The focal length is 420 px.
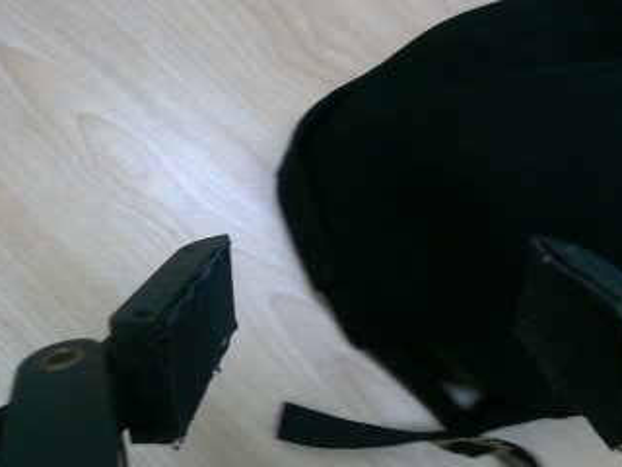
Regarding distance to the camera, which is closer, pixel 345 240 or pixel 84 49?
pixel 345 240

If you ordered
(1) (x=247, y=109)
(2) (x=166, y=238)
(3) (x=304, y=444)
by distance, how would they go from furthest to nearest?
(1) (x=247, y=109) > (2) (x=166, y=238) > (3) (x=304, y=444)

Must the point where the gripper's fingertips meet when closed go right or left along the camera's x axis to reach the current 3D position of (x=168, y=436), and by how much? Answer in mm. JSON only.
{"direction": "left", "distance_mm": 41}

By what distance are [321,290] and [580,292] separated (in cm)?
12.9

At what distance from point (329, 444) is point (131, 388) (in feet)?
0.421

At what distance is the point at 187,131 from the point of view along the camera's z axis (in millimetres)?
210

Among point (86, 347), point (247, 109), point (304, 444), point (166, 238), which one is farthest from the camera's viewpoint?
point (247, 109)

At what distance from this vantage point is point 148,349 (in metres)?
0.066

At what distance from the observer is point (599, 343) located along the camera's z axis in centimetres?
6.7

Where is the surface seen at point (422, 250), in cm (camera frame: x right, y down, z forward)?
(5.1, 0.8, 18.9)

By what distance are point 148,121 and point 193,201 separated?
47 mm

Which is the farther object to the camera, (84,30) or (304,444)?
(84,30)

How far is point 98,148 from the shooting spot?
0.671ft

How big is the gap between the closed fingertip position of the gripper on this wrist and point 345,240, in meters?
0.083

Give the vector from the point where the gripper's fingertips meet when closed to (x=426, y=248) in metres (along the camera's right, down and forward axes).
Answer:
(0.035, 0.000, 0.077)

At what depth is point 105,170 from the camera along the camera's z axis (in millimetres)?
202

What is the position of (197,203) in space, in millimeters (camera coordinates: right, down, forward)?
(-52, -14, 200)

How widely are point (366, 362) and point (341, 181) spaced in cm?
8.2

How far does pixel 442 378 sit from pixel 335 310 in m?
0.057

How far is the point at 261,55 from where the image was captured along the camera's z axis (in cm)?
22.7

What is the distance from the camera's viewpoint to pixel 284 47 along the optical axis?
230mm

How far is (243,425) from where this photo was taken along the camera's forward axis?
175 mm

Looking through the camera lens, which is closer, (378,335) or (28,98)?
(378,335)

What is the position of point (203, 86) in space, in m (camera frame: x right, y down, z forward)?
(-0.054, -0.075, 0.219)

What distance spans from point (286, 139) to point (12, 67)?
0.449 feet

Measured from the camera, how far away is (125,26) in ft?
0.742

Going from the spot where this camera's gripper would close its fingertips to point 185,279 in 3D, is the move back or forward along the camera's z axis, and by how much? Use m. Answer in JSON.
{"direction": "back", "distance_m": 0.033}
